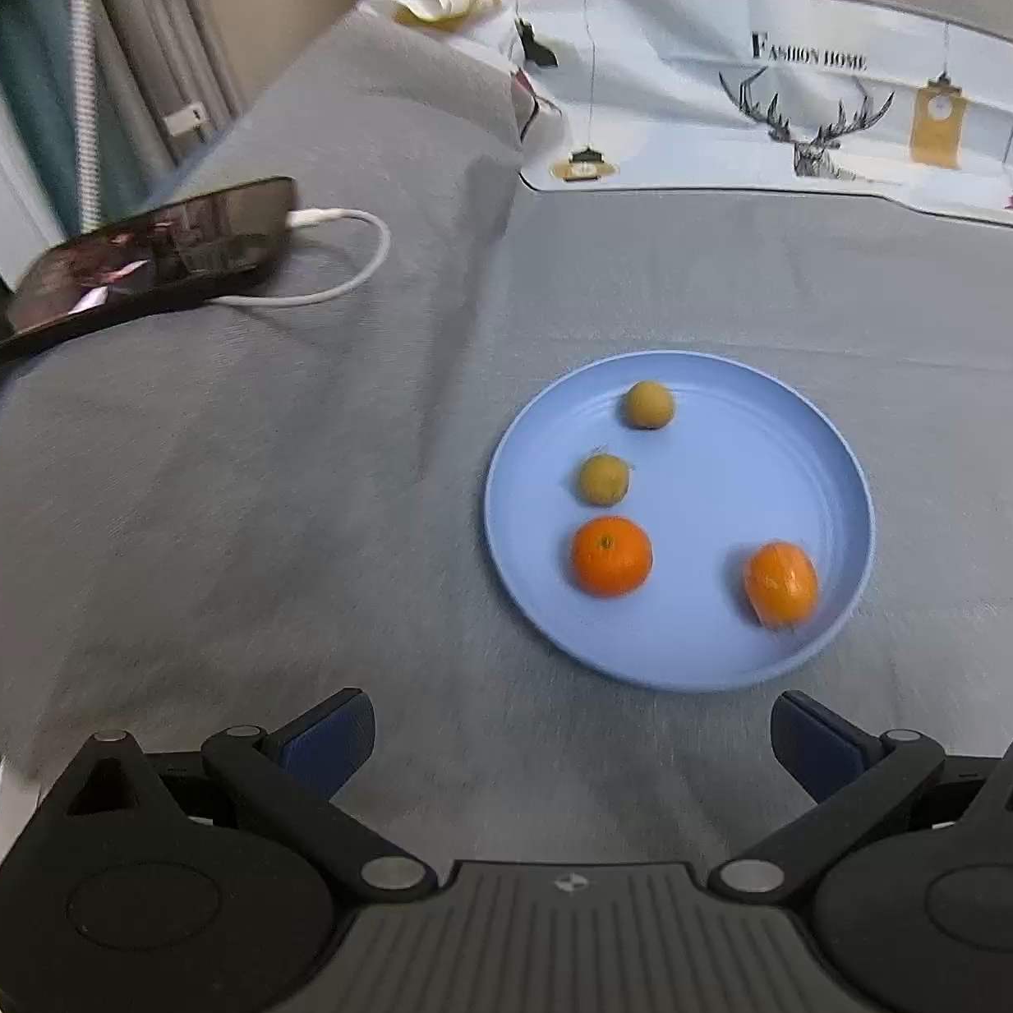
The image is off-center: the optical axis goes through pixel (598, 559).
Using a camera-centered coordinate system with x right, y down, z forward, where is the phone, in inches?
(-7.4, -5.2, 7.8)
